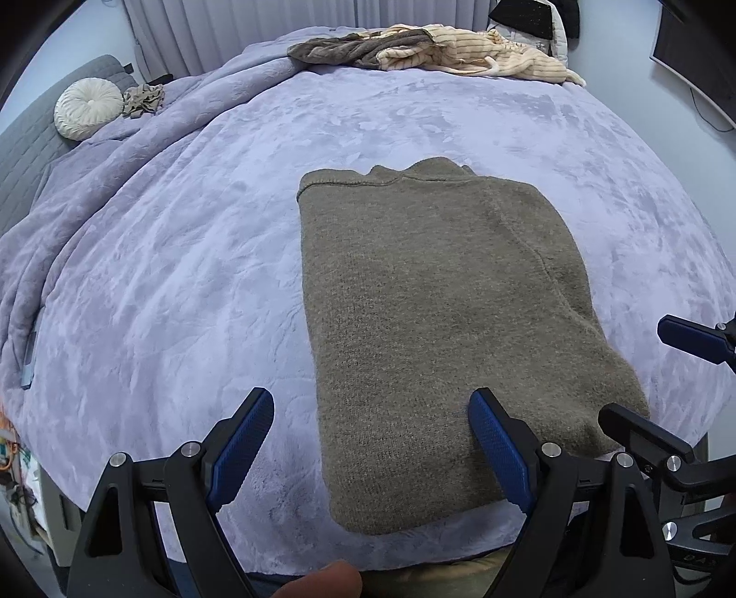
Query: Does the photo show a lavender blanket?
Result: yes
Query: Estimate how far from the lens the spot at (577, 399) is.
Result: The distance from the camera to the spot at (577, 399) is 122 mm.
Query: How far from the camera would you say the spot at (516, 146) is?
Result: The spot at (516, 146) sits 313 mm from the camera.
